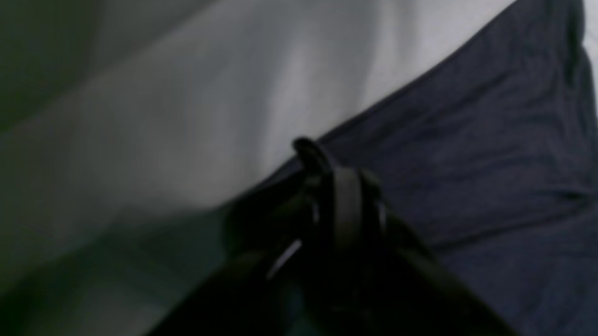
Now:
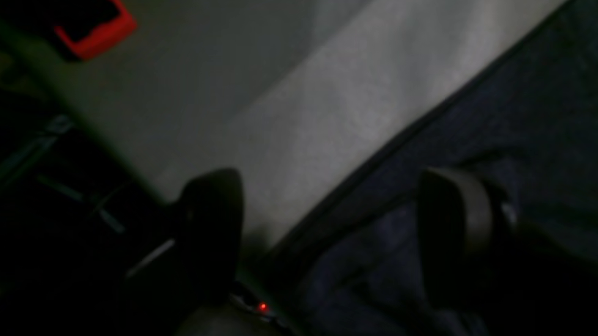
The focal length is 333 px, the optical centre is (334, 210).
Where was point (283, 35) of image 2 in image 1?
[51, 67]
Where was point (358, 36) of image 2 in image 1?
[147, 74]
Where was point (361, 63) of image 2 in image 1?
[151, 101]
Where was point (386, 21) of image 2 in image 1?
[181, 61]
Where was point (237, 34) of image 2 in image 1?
out of view
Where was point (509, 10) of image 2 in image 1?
[313, 61]
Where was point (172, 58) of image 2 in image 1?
out of view
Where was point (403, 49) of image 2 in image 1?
[201, 90]
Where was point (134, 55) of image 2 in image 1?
out of view
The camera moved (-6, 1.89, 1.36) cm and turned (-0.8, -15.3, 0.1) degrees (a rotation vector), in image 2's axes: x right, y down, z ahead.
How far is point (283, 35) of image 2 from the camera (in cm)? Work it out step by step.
In image 1: (51, 67)
Lens distortion: small
With the camera's turn undone = (51, 67) rotated by (0.8, 15.3, -0.1) degrees = (177, 85)
Disparity in x = 177 - 283 = -106 px
Pixels from centre = 177 - 334 = -157 px
Depth = (focal length * move right - pixels from centre * move ahead) / disparity = (333 * (-6) - (-157) * 1.36) / (-106) = (-1998 - (-213.52)) / (-106) = -1784.48 / (-106) = 16.8 cm
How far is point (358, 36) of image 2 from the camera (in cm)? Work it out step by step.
In image 1: (147, 74)
Lens distortion: small
With the camera's turn undone = (147, 74) rotated by (0.8, 15.3, -0.1) degrees = (250, 83)
Disparity in x = 250 - 358 = -108 px
Pixels from centre = 250 - 334 = -84 px
Depth = (focal length * move right - pixels from centre * move ahead) / disparity = (333 * (-6) - (-84) * 1.36) / (-108) = (-1998 - (-114.24)) / (-108) = -1883.76 / (-108) = 17.4 cm
